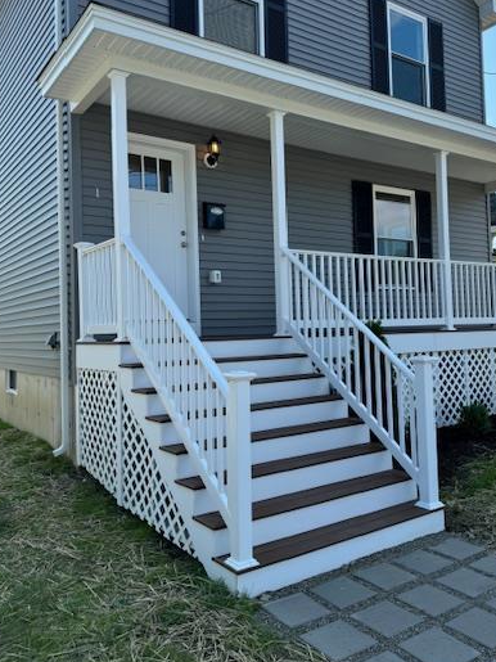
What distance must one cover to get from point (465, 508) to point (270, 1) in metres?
6.07

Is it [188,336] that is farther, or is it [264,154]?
[264,154]

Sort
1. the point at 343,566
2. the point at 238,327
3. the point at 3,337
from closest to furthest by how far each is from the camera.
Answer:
the point at 343,566 < the point at 238,327 < the point at 3,337

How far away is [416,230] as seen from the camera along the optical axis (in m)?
9.01

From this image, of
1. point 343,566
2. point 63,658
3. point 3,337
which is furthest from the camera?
point 3,337

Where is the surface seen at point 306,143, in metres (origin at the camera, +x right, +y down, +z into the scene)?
(0.72, -2.32, 7.42)

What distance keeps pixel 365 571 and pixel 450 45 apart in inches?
344

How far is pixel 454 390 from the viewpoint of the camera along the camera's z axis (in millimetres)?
7356

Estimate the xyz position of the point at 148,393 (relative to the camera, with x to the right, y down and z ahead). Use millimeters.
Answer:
(-696, 439, 4319)

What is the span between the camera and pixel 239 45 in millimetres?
6986

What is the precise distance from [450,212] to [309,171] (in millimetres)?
2987

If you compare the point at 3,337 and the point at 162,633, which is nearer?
the point at 162,633

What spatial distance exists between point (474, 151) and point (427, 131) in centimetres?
111

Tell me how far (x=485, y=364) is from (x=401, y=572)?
15.9 ft

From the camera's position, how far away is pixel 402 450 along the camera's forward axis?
4.46m

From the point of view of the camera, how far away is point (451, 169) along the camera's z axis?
8708 mm

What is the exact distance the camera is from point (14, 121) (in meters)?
7.74

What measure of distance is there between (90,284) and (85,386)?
0.91 metres

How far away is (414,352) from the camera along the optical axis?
7007mm

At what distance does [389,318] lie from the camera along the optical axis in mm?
7080

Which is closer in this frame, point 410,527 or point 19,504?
point 410,527

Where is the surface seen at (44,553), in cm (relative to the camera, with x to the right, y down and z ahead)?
(-126, 137, 387)

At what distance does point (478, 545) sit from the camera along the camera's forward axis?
390 cm
